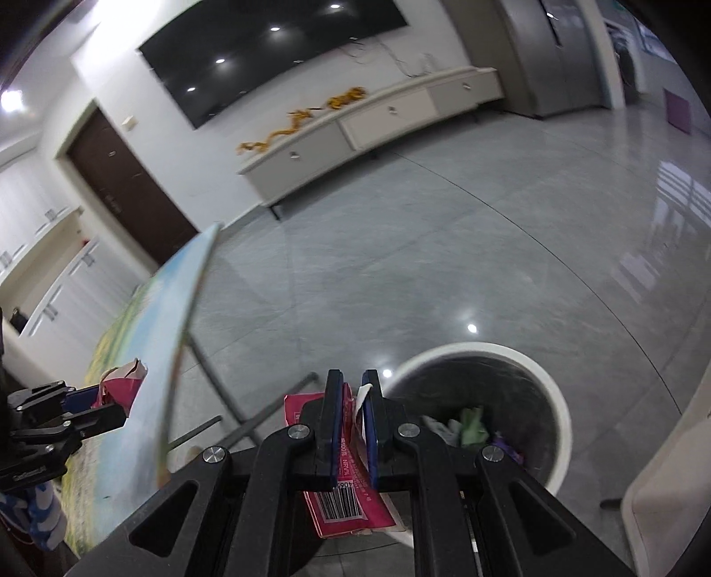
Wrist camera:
Input: which of the surface at (164, 154) and the surface at (366, 321) does the camera see from farther away
Output: the surface at (164, 154)
Input: Am I right that the surface at (199, 113) is closer to the camera than the surface at (225, 148), or not? (yes/no)
Output: yes
Input: What's the length of the vector from the surface at (248, 424) to the surface at (225, 148), in inches?
Output: 69.0 inches
Input: Give the depth of the surface at (297, 181) relative to the camera. Measure in inches.
Output: 57.7 inches
Input: What's the as-the-crow-flies distance from the surface at (297, 181) to the surface at (199, 113), in inches?
Output: 32.5 inches
